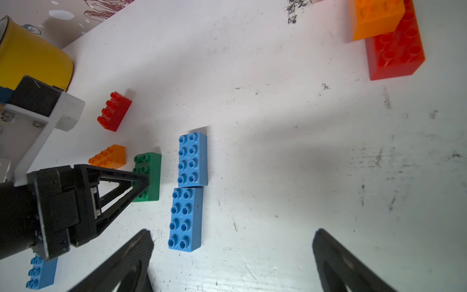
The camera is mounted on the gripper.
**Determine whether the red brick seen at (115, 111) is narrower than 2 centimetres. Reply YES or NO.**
NO

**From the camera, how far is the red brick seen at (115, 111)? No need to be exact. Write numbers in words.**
thirty centimetres

